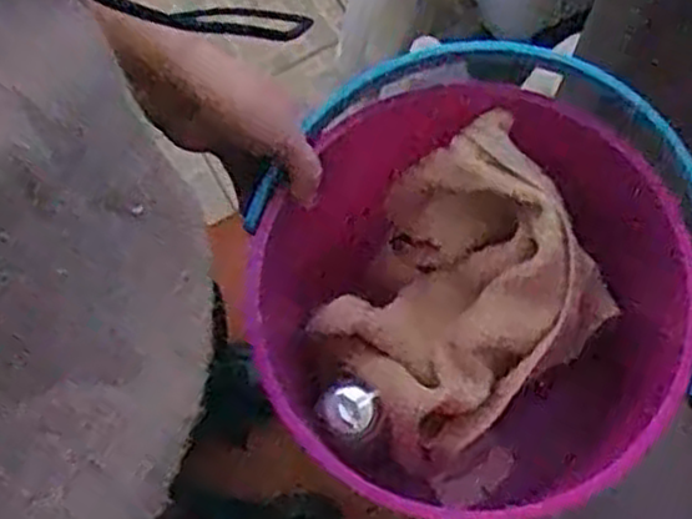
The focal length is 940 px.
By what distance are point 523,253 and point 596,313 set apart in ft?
0.316

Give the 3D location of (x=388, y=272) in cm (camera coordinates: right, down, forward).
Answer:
(3.1, 0.9, 68.3)

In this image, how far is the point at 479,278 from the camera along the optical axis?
0.640 metres

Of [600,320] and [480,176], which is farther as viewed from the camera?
[600,320]

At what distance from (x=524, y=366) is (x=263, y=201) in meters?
0.199

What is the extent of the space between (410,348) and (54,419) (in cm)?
38.9

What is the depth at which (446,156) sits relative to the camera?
0.604m

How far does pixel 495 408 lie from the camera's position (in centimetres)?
62.0

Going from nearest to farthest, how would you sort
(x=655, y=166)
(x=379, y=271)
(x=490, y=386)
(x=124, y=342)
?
(x=124, y=342), (x=655, y=166), (x=490, y=386), (x=379, y=271)

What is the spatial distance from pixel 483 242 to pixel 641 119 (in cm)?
14.5

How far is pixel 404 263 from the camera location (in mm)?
677

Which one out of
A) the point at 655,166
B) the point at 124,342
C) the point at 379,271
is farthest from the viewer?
the point at 379,271

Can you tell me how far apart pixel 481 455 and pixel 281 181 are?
31.3 centimetres

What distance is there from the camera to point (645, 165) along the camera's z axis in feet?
1.808

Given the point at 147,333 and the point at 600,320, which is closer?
the point at 147,333

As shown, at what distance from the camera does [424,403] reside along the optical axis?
62.7 centimetres

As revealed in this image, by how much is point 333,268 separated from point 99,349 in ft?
1.306

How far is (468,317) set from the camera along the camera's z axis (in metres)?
0.626

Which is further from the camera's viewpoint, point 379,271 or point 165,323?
point 379,271

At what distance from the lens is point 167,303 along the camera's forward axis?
1.149ft

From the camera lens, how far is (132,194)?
0.342 metres

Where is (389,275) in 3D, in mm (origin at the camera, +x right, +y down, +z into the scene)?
(32, 11, 683)

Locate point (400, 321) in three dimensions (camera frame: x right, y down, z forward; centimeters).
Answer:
(3.8, 4.2, 64.5)
